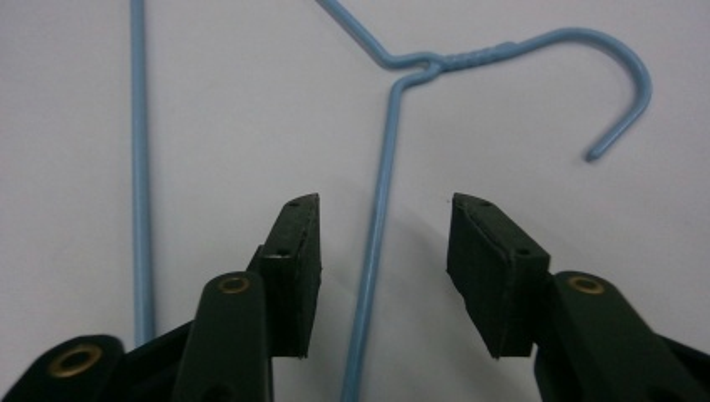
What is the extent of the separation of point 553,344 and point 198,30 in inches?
6.49

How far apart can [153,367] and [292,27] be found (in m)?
0.137

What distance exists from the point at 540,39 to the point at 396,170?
8.6 cm

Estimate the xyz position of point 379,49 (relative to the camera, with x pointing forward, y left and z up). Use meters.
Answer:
(0.146, -0.010, 0.061)

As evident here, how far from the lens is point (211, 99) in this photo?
0.139 meters

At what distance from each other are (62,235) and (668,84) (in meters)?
0.229

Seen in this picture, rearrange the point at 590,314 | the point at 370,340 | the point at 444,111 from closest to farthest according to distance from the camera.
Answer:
the point at 590,314 → the point at 370,340 → the point at 444,111

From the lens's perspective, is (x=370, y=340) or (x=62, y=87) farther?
(x=62, y=87)

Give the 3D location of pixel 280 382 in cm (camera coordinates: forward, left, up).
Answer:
(10.2, 2.1, -5.1)

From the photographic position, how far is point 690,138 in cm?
13.4

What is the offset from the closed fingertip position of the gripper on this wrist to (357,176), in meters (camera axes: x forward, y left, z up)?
(0.014, 0.008, 0.015)

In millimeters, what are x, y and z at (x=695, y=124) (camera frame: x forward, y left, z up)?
(136, -129, 29)

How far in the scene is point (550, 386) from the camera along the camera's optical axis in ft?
0.210

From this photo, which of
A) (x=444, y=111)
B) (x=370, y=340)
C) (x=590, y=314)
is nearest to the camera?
(x=590, y=314)

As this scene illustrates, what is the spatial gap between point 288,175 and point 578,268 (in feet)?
0.327

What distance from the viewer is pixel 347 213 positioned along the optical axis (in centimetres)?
12.1

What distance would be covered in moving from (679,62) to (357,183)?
142mm

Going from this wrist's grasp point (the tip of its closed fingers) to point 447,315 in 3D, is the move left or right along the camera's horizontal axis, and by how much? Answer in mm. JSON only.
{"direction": "right", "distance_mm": 19}

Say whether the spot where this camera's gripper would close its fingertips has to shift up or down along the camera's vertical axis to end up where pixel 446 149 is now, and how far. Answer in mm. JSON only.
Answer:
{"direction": "up", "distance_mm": 25}

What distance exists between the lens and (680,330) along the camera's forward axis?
4.26 inches

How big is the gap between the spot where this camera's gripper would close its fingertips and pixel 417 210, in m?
0.016

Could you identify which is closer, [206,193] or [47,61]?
[206,193]

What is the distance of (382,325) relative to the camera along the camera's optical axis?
108 millimetres

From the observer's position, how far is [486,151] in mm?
131

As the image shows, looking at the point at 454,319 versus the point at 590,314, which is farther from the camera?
the point at 454,319

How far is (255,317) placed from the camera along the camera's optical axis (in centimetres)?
5.8

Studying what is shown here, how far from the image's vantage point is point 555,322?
0.062 m
